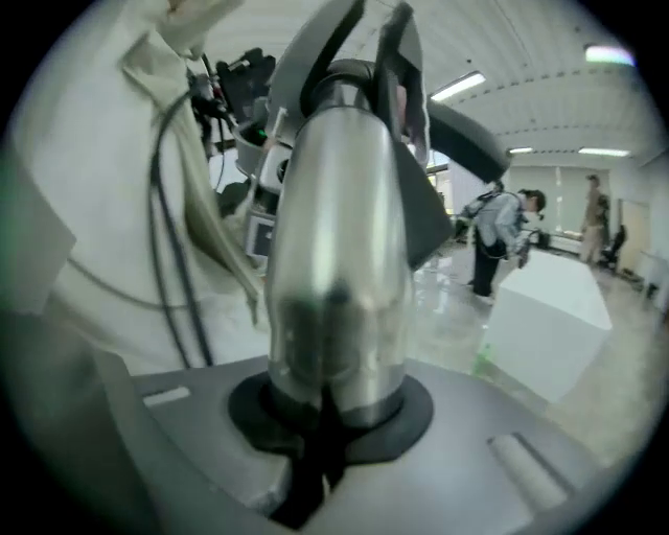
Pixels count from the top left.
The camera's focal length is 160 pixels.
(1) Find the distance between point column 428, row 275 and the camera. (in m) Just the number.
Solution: 2.15
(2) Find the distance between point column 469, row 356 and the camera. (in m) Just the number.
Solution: 0.80
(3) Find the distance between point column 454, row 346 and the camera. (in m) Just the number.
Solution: 0.92
